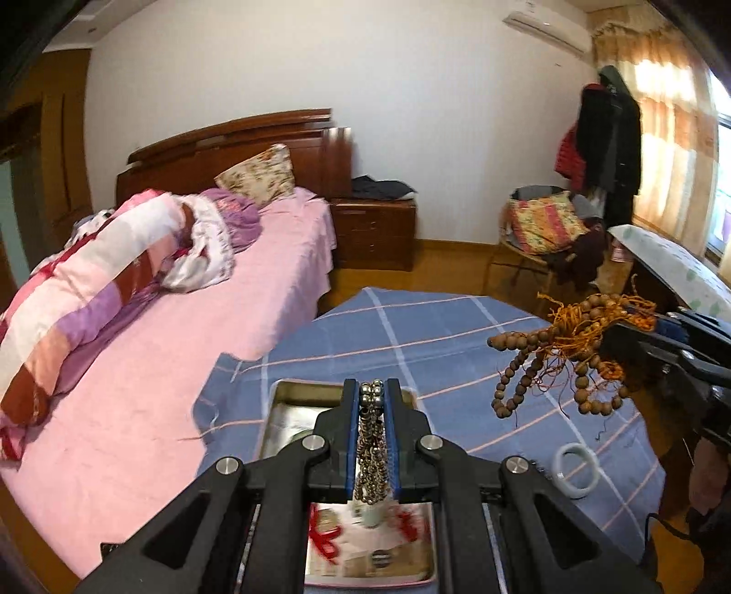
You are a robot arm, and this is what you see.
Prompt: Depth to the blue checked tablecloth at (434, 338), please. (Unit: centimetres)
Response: 41.0cm

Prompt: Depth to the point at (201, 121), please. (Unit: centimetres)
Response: 144.1cm

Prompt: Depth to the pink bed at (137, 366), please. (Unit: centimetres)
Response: 49.9cm

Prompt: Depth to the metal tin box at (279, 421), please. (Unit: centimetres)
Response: 27.7cm

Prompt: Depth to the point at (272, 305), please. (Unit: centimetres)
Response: 74.5cm

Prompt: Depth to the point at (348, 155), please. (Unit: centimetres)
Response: 153.6cm

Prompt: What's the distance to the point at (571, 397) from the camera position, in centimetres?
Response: 31.0cm

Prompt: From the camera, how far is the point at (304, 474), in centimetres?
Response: 6.5cm

